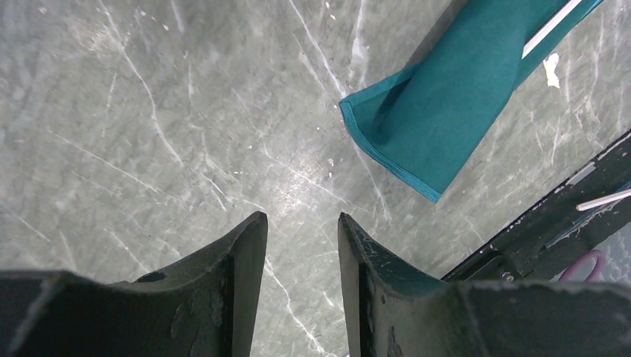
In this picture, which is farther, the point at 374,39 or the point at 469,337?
the point at 374,39

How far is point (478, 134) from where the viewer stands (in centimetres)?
26.8

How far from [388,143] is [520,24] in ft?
0.41

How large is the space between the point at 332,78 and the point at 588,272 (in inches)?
16.69

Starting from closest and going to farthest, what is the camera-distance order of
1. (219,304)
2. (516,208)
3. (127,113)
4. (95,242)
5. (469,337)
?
1. (469,337)
2. (219,304)
3. (127,113)
4. (95,242)
5. (516,208)

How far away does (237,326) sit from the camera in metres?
0.09

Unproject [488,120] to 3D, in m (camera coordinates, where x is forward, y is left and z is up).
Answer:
(0.265, -0.144, 0.049)

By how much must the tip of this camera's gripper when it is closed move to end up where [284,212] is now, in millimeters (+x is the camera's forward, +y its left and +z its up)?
(155, 22, -13)

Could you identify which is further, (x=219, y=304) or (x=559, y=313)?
(x=219, y=304)

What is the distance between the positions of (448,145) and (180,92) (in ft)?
0.71

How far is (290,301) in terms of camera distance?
0.36 metres

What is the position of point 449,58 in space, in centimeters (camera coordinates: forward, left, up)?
(24.2, -10.2, 9.3)

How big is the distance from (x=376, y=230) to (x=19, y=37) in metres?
0.32

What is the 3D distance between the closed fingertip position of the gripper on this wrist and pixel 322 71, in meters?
0.15

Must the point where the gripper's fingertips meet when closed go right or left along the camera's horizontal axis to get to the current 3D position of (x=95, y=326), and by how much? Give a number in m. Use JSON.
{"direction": "left", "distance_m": 0.020}

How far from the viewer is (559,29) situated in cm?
24.6

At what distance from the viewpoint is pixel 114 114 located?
0.24m

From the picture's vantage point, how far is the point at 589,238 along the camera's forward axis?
0.38 metres

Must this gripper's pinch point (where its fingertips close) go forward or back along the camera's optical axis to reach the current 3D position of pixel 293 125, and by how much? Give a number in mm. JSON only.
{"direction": "forward", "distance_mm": 119}

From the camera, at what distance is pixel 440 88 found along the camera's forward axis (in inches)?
9.78

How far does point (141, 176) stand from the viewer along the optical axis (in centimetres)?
26.7

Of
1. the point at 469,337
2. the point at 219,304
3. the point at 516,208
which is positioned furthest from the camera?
the point at 516,208

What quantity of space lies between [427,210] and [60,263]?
0.35m

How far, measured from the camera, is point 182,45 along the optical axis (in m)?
0.23

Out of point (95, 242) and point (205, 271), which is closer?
point (205, 271)

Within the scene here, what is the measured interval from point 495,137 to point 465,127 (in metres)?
0.07

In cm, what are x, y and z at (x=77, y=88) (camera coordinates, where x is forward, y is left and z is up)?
(23.0, 17.2, 6.7)
